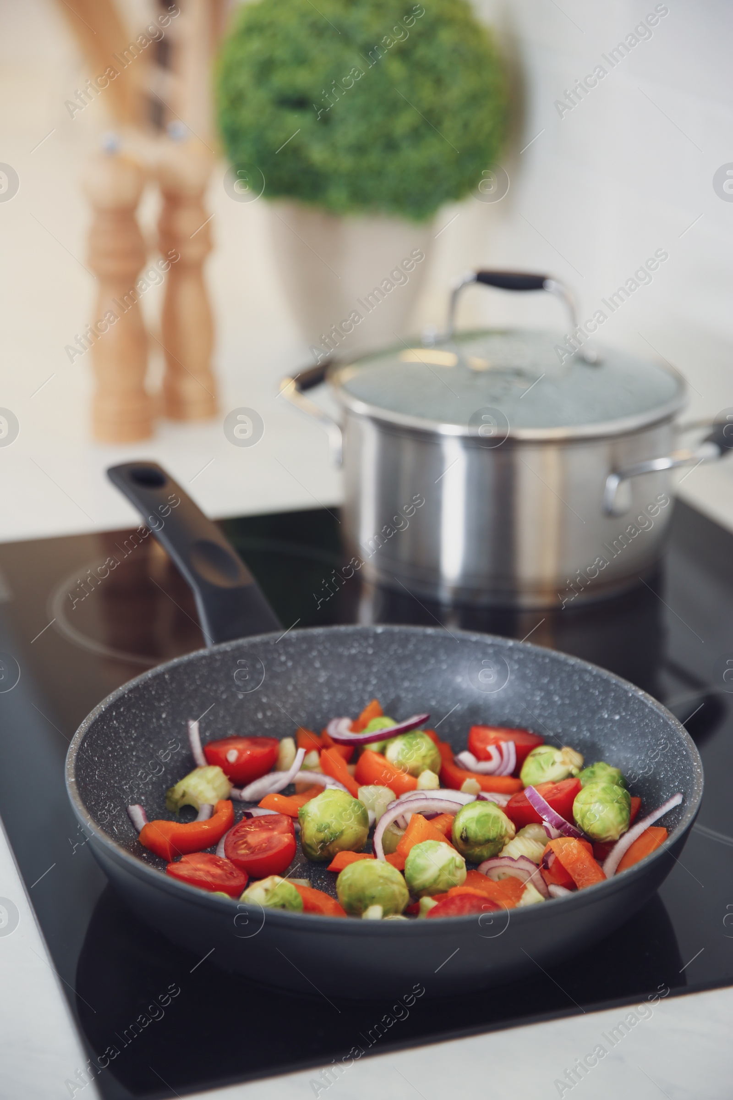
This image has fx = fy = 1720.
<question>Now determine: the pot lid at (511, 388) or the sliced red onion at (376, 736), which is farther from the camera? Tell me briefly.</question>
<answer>That would be the pot lid.</answer>
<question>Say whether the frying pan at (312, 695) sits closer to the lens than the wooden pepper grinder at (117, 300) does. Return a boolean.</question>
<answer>true</answer>
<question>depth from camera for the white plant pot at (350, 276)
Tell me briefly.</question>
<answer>Looks like 1290 mm.</answer>
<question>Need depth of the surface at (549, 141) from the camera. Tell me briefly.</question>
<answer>I'd say 1272 mm.</answer>
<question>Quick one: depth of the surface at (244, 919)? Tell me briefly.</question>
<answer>629 mm.</answer>
